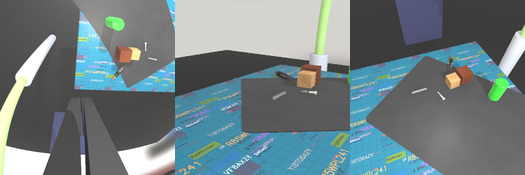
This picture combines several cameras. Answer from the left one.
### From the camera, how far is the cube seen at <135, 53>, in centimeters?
40.4

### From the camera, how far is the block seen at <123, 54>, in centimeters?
39.3

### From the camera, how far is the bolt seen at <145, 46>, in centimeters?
42.0

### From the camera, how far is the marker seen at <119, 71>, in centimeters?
48.4

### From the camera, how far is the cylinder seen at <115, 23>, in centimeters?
28.3

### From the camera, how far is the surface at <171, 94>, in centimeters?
200.9

